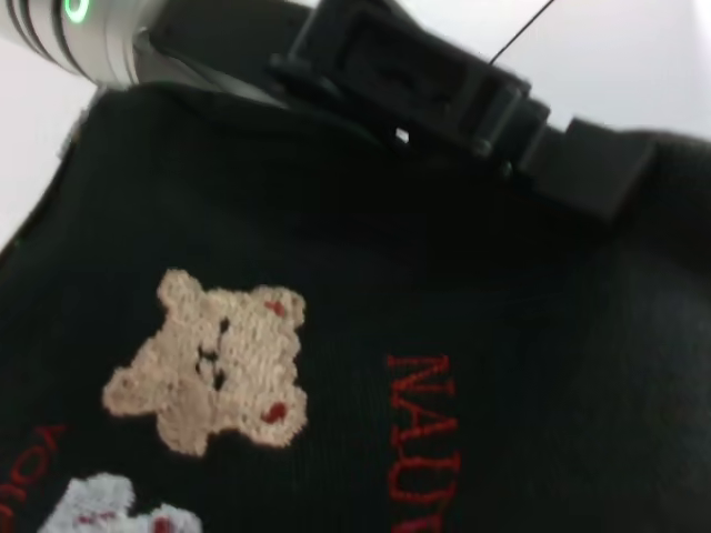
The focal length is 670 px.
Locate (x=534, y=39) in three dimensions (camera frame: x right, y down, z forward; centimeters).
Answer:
(22.2, -29.6, 87.6)

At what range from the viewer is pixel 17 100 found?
62.2cm

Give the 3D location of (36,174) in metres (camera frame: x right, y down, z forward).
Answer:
(-0.315, -0.090, 0.655)

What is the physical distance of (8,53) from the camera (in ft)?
1.981

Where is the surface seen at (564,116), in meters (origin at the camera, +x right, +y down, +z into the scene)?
(0.229, -0.174, 0.770)

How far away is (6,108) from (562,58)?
618mm

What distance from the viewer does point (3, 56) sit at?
0.603 meters

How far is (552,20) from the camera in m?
0.882

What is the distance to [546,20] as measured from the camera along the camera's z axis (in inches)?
35.02

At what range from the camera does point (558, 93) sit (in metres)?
0.798

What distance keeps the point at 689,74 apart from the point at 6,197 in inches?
27.99

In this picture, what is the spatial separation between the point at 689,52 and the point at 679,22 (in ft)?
0.189

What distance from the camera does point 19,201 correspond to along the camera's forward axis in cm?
65.7

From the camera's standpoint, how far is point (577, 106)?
77.4 cm

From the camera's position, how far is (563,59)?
2.724ft
